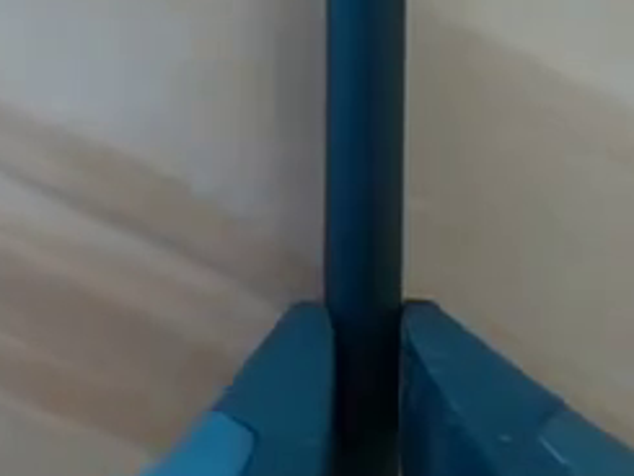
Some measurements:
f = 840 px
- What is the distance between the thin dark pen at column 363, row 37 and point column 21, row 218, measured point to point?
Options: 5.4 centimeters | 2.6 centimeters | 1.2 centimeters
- 5.4 centimeters
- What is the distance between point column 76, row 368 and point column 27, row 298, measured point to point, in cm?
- 1.2 centimeters
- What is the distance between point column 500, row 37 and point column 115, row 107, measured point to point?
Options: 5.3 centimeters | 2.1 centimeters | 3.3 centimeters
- 5.3 centimeters
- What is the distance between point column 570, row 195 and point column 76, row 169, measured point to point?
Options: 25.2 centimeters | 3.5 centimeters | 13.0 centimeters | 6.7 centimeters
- 6.7 centimeters
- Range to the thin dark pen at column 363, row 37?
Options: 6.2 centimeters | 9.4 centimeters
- 9.4 centimeters
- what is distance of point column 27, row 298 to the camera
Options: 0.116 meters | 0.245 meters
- 0.116 meters
